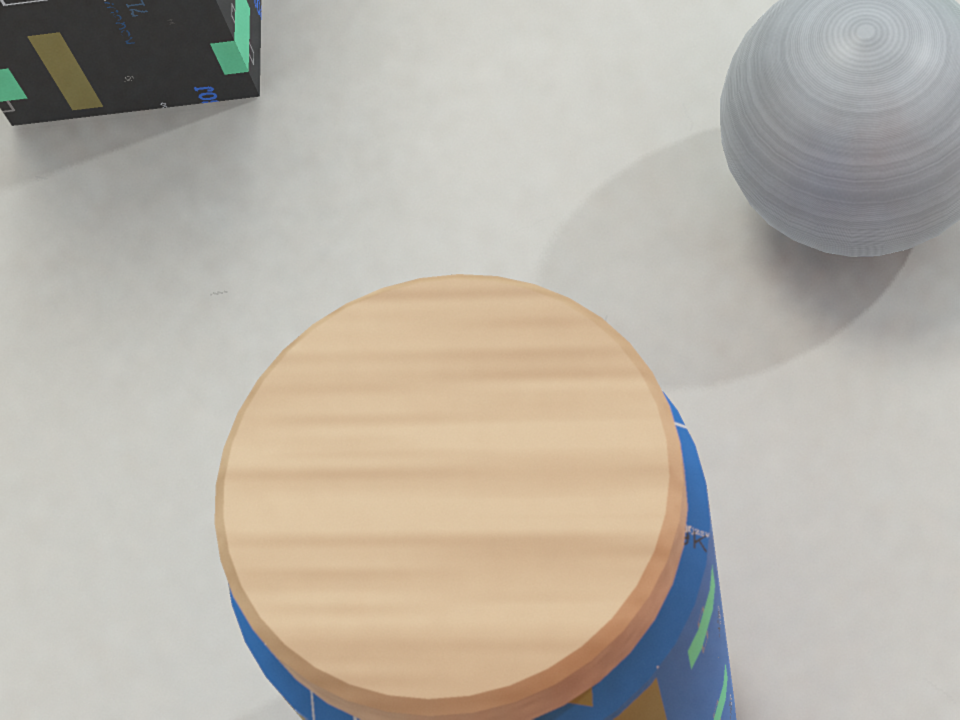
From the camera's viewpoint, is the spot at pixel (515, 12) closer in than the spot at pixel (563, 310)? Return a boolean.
False
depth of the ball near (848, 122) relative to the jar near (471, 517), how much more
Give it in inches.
Relative to the camera, the ball near (848, 122) is deeper than the jar near (471, 517) by 5.1 inches.
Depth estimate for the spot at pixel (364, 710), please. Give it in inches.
The spot at pixel (364, 710) appears at a camera distance of 11.5 inches.
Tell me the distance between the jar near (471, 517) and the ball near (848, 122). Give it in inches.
From the jar near (471, 517) to the ball near (848, 122) it is 6.7 inches.
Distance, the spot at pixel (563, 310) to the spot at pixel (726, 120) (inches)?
Measured point to point, the spot at pixel (563, 310) and the spot at pixel (726, 120) are 6.1 inches apart.
